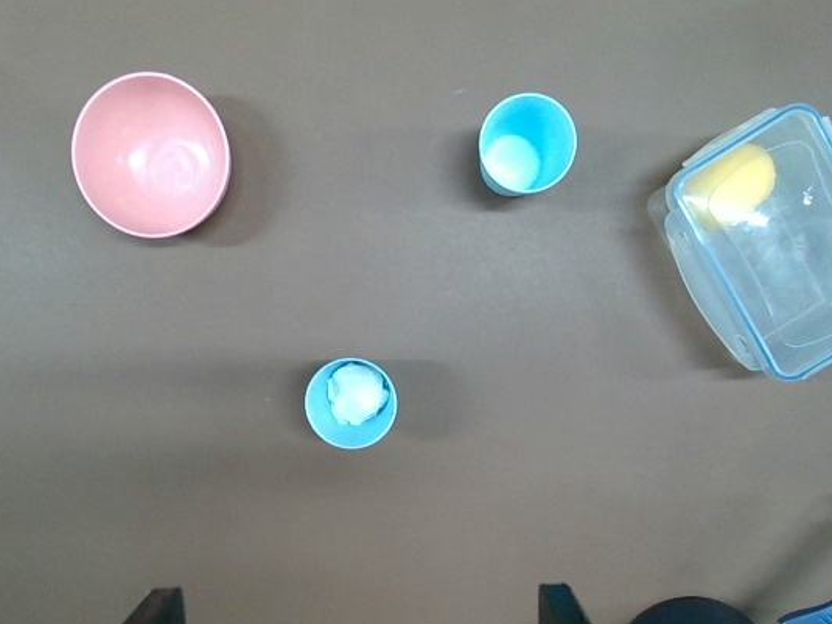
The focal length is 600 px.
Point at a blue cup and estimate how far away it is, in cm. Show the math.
Pixel: (529, 131)
Edges: (527, 94), (527, 193)
Size in the image = 193 - 94 = 99 px
Actual size: about 8.8 cm
Distance from the camera = focal length * actual size / size in the image = 600 * 8.8 / 99 = 53.3 cm
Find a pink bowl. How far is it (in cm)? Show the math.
Pixel: (148, 142)
Edges: (150, 72), (150, 237)
Size in the image = 237 - 72 = 165 px
Actual size: about 13.6 cm
Distance from the camera = focal length * actual size / size in the image = 600 * 13.6 / 165 = 49.5 cm
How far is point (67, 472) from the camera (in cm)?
59.6
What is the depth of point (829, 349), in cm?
49.4
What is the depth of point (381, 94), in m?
0.543
